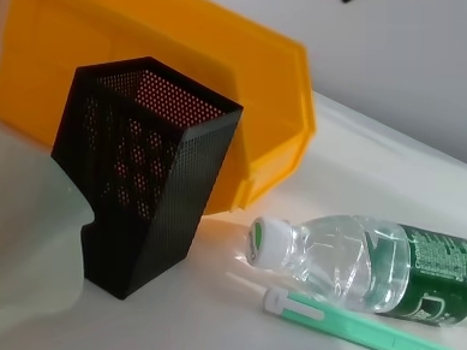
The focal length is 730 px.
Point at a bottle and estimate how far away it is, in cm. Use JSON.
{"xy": [363, 264], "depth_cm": 45.3}
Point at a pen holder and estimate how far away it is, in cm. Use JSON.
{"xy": [144, 134], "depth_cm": 37.1}
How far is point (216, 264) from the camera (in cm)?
47.1
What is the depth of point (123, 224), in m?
0.388
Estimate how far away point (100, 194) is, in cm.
39.0
